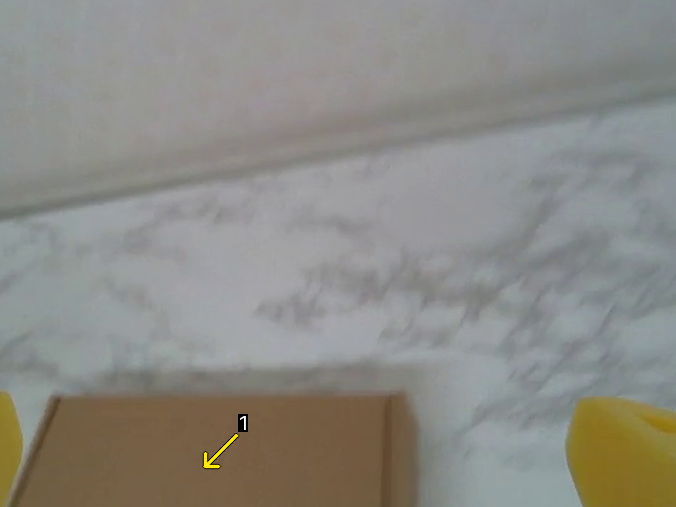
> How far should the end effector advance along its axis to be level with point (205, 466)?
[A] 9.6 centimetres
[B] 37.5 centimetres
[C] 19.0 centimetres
C
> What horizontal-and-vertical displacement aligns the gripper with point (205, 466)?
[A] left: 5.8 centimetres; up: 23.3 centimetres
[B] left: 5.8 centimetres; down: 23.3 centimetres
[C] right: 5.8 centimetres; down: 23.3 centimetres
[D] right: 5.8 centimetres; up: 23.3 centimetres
B
